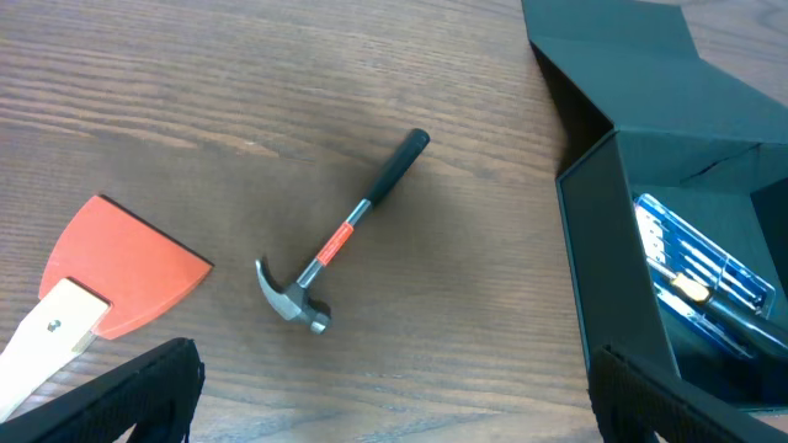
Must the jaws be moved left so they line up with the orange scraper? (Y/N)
Y
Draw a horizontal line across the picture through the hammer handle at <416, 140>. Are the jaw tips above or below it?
below
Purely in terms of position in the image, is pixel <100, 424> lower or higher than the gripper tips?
lower
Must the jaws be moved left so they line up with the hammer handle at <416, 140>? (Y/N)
N
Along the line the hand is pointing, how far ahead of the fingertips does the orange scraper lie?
5.7 inches
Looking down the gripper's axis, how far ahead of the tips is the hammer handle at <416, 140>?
10.2 inches
